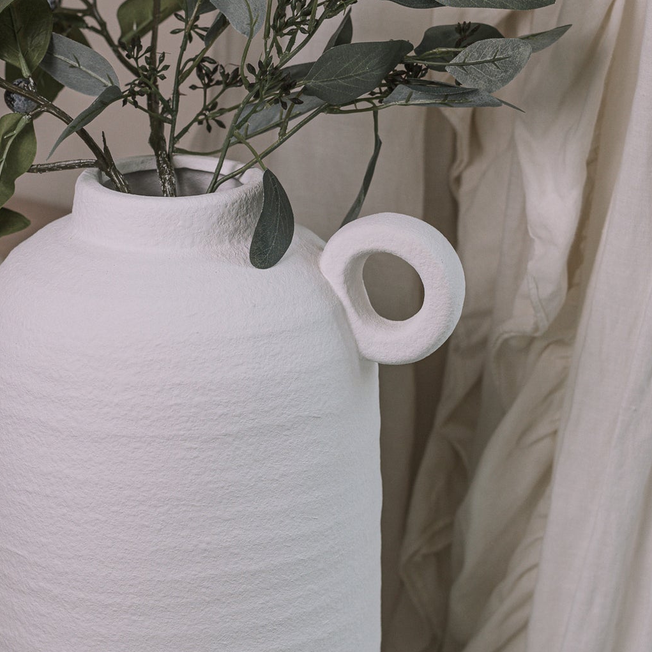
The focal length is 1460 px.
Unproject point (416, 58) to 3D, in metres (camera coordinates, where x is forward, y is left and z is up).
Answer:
(0.73, -0.04, 0.13)

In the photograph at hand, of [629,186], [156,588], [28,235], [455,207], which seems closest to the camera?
[156,588]

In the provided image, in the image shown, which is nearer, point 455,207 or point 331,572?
point 331,572

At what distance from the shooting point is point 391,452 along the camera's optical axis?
0.98m

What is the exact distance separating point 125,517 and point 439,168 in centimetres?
39

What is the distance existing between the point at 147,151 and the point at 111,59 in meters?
0.09

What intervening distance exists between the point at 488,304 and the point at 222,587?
1.10 ft

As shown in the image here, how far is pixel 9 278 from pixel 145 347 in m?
0.10

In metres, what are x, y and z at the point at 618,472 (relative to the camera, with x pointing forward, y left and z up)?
(0.82, -0.16, -0.08)

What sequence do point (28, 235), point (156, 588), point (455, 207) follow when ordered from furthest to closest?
point (28, 235), point (455, 207), point (156, 588)

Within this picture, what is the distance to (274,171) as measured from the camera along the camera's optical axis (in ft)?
3.05

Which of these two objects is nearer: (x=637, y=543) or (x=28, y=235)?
(x=637, y=543)

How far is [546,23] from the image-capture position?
843 millimetres

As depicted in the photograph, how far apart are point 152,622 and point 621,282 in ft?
1.07

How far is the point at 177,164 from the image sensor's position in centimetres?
76

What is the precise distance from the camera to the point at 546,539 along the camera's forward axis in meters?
0.86

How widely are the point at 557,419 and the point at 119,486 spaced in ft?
1.11

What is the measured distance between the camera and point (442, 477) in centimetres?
99

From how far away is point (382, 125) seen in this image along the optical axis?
0.90m

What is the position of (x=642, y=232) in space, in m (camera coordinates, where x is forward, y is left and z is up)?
(0.81, -0.17, 0.05)

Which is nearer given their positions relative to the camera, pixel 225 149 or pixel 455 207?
pixel 225 149

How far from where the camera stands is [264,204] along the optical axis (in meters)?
0.68

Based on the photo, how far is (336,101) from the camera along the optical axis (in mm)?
697
